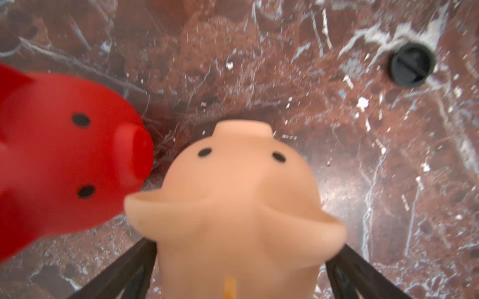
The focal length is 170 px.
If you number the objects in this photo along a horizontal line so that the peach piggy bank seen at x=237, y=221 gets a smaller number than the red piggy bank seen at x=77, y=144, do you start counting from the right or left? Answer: right
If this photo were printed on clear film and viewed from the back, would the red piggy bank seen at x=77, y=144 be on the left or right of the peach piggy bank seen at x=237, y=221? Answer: right
